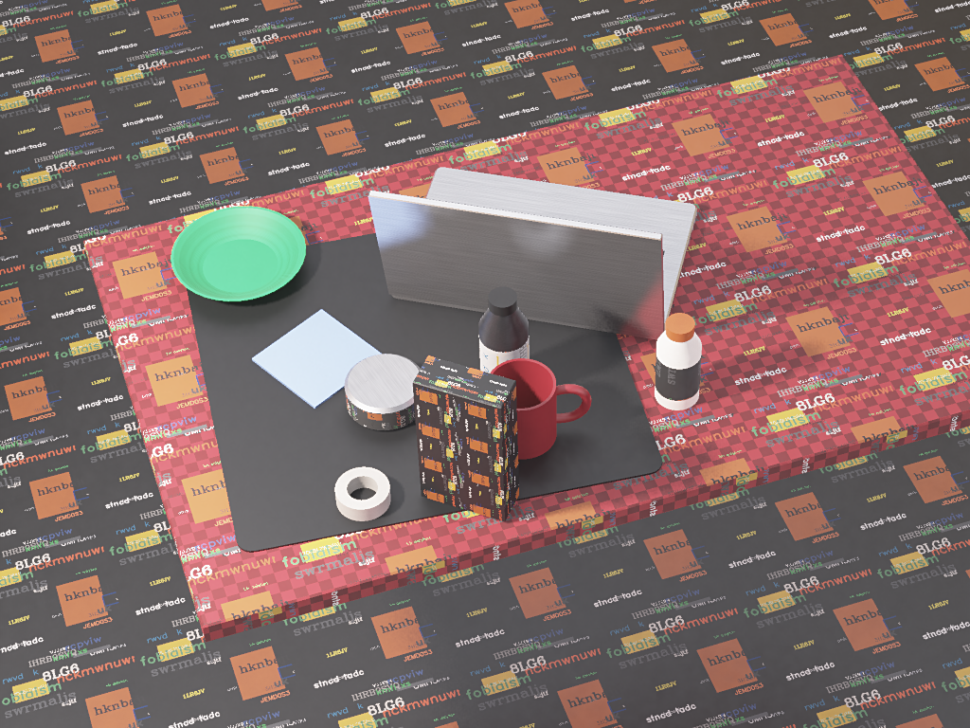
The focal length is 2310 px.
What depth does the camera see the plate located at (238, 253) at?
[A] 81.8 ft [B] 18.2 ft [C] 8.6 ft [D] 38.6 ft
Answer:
[C]
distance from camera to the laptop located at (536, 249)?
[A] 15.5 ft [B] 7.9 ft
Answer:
[B]
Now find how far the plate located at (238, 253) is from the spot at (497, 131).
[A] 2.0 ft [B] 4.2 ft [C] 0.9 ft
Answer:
[B]
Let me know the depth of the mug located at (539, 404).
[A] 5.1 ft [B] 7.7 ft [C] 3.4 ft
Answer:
[B]
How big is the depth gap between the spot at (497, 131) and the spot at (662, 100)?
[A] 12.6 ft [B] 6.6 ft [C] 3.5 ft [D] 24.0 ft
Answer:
[C]
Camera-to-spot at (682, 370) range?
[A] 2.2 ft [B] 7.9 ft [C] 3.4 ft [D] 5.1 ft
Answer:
[B]
